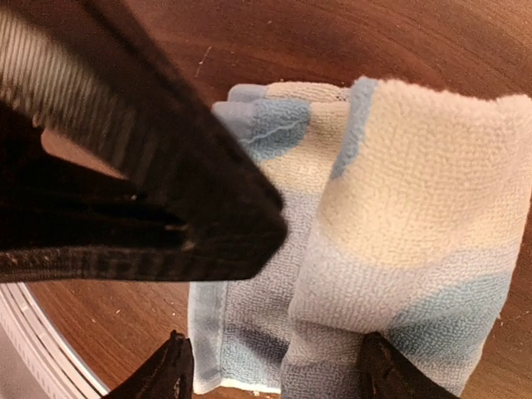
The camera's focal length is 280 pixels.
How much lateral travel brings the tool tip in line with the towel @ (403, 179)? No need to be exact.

Right by 3 centimeters

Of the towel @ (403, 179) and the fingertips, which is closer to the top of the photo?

The towel @ (403, 179)

